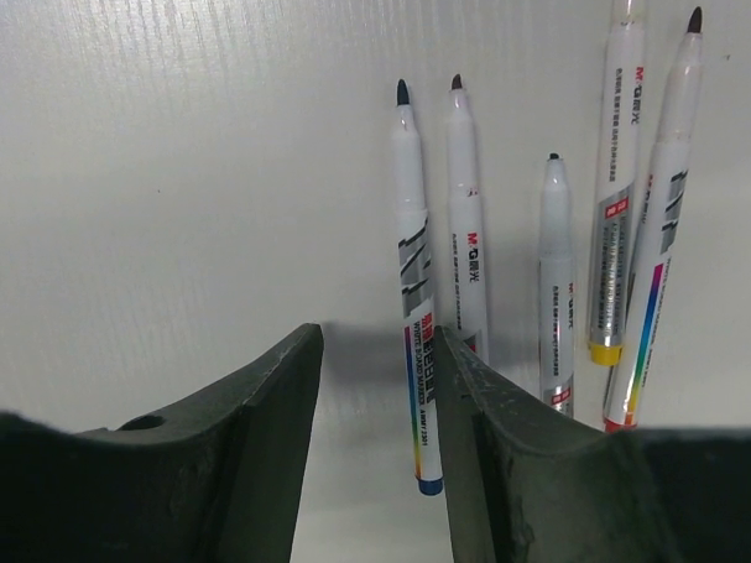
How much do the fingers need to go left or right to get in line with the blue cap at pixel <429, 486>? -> It's 0.4 in to the right.
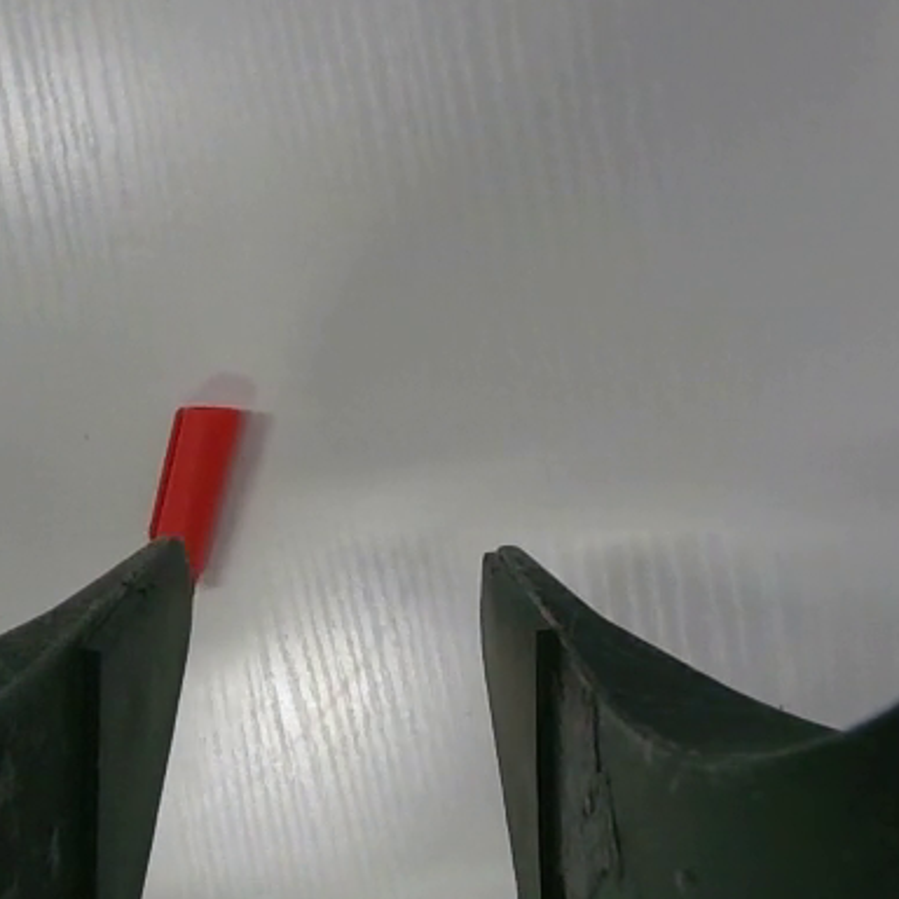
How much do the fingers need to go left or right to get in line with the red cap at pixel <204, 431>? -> It's 1.2 in to the left.
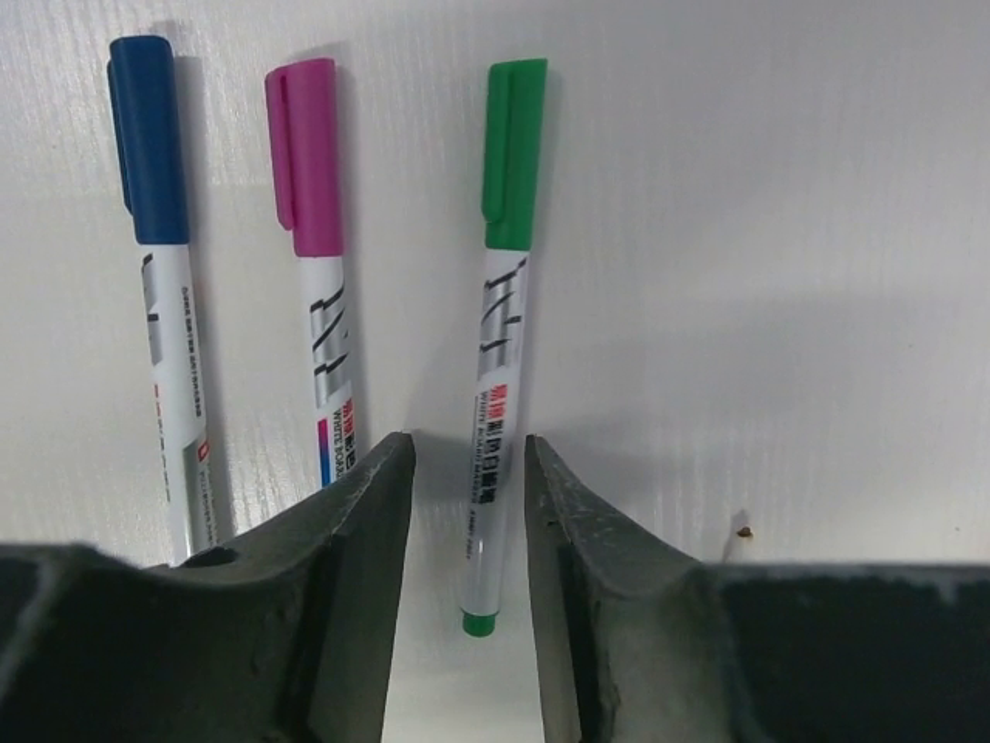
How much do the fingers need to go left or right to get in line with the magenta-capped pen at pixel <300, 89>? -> It's 1.6 in to the left.
